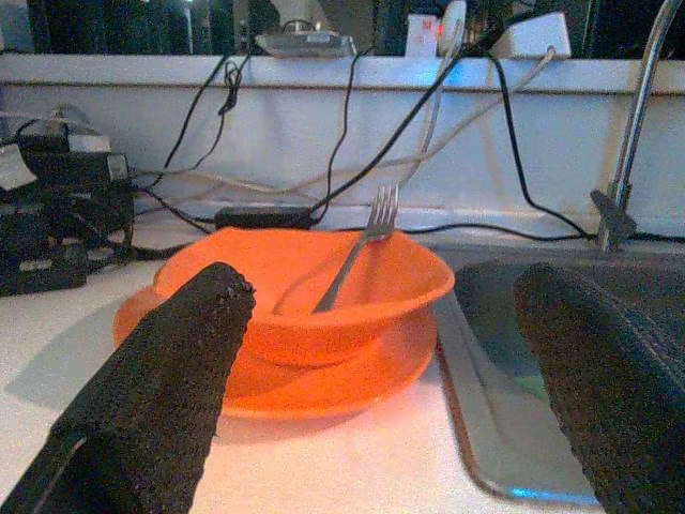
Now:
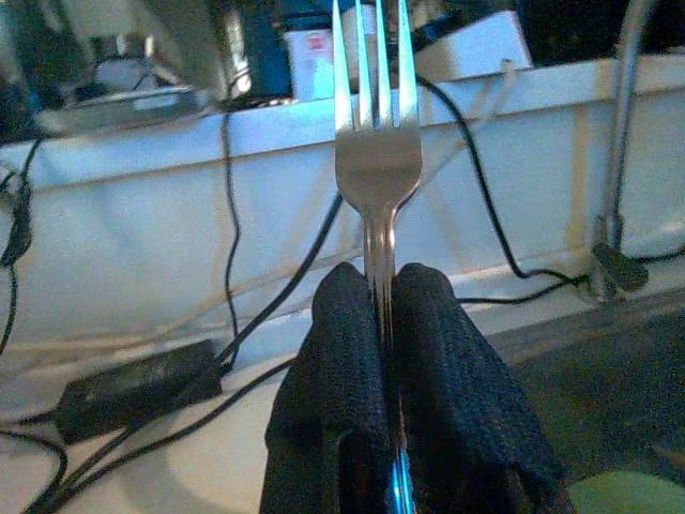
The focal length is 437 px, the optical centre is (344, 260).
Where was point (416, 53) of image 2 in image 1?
[496, 38]
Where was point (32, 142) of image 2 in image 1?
[246, 55]
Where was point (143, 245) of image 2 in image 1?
[288, 133]
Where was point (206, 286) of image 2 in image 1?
[317, 169]
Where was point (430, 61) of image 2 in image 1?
[500, 44]
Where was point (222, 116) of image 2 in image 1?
[353, 57]
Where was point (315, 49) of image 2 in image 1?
[425, 29]
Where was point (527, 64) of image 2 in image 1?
[568, 53]
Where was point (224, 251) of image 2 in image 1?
[334, 148]
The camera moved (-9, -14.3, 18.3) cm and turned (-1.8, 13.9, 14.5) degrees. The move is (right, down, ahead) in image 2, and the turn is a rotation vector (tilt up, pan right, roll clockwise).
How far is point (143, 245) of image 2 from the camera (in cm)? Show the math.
In image 1: (288, 133)
Lens distortion: small
Corrected for the turn = (288, 133) rotated by (1.8, -13.9, -14.5) degrees = (139, 142)
Parallax in y = 142 − 245 = -103 px
Pixels from centre = 142 − 260 = -118 px
Depth = (focal length × move down − pixels from centre × move ahead) / parallax = (437 × (-14.3) − (-118) × 18.3) / (-103) = (-6249.1 − (-2159.4)) / (-103) = -4089.7 / (-103) = 39.7 cm
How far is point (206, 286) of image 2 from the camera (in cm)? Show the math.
In image 1: (317, 169)
Lens distortion: small
Corrected for the turn = (317, 169) rotated by (1.8, -13.9, -14.5) degrees = (182, 174)
Parallax in y = 174 − 286 = -112 px
Pixels from centre = 174 − 260 = -86 px
Depth = (focal length × move down − pixels from centre × move ahead) / parallax = (437 × (-14.3) − (-86) × 18.3) / (-112) = (-6249.1 − (-1573.8)) / (-112) = -4675.3 / (-112) = 41.7 cm
